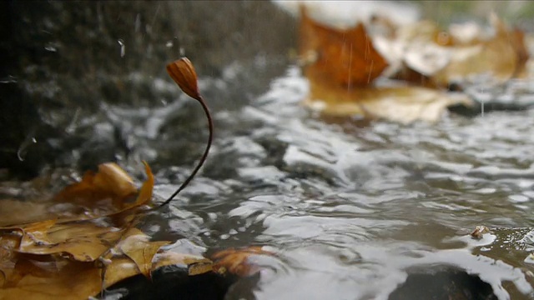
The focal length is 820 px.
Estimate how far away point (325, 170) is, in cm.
32.0
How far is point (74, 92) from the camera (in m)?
0.336
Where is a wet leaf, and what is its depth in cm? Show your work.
Pixel: (383, 102)
Endpoints: (304, 101), (471, 104)
Span in the image = sqrt((471 - 304)^2 + (104 - 101)^2) = 167 px
True span ≈ 10.0 cm
Distance from the camera = focal length * true span / span in the image = 820 * 10.0 / 167 = 49.1 cm
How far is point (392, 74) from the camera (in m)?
0.590
